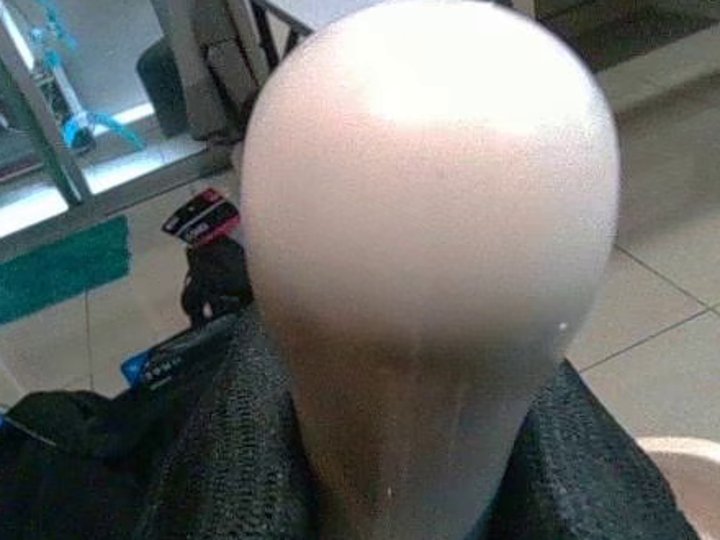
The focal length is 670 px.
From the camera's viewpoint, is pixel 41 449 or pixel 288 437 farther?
pixel 41 449

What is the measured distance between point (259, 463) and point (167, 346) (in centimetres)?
90.9

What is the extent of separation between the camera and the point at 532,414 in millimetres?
66

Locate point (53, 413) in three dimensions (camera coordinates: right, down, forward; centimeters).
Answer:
(-36.1, 16.9, 76.3)

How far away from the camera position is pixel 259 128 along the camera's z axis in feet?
0.208

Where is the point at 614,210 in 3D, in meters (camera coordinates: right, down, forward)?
(0.023, -0.005, 0.063)

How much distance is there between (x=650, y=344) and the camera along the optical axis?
102.3 cm

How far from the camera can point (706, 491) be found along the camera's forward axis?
46.9 centimetres

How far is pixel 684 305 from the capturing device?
3.504 feet

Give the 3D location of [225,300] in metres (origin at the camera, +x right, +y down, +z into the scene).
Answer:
(-0.196, 0.045, 0.959)

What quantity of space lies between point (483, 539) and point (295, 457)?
0.071ft

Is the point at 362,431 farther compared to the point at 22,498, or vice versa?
the point at 22,498

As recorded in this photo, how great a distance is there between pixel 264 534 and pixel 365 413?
0.014m

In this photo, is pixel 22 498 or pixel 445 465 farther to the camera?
pixel 22 498

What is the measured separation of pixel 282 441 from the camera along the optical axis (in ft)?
0.209

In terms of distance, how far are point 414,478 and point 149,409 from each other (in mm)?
860

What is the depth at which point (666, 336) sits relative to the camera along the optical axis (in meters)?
1.029

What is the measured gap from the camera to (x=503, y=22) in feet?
0.203

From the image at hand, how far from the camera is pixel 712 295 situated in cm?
106.9

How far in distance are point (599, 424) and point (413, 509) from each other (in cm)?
2.0
